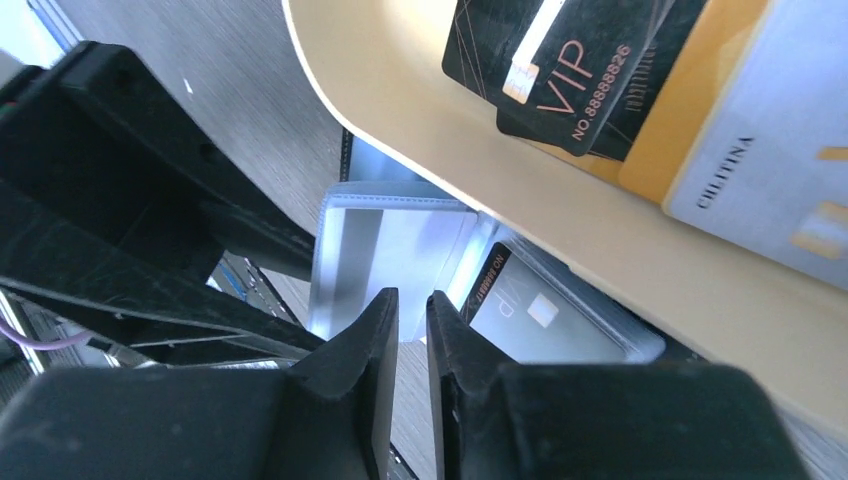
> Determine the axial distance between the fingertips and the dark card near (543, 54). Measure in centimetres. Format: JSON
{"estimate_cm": 2.7}
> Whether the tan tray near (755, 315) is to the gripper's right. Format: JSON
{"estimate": true}
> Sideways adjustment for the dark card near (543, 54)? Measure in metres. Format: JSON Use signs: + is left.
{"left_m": -0.035}
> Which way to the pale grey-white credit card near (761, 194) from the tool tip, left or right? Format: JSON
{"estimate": "right"}
